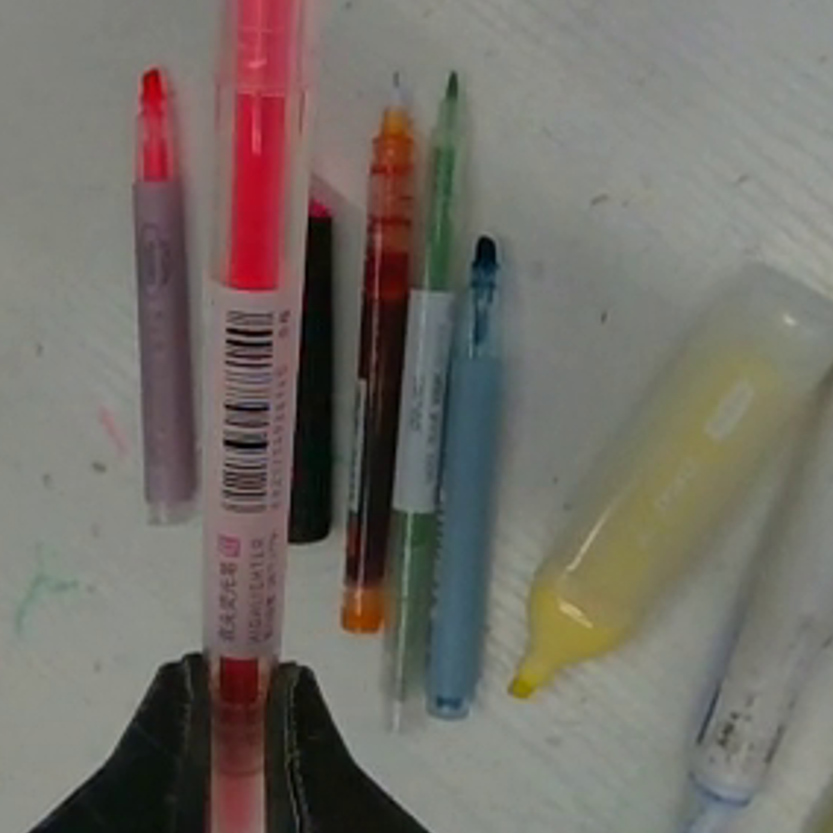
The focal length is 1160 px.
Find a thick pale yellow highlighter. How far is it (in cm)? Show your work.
Pixel: (764, 350)
Endpoints: (520, 697), (804, 287)
Size in pixels = √((804 - 520)² + (697 - 287)²) = 499 px
Actual size ≈ 10.2 cm
Distance = focal length · actual size / size in pixels = 1160 · 10.2 / 499 = 23.7 cm
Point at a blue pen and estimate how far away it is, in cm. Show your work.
Pixel: (470, 453)
Endpoints: (451, 718), (485, 235)
Size in pixels = √((485 - 451)² + (718 - 235)²) = 484 px
Actual size ≈ 10.6 cm
Distance = focal length · actual size / size in pixels = 1160 · 10.6 / 484 = 25.4 cm
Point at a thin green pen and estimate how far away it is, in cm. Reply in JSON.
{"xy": [432, 300], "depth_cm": 24.5}
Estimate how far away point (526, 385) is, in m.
0.249
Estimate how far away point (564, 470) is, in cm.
24.8
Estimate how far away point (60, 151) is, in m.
0.281
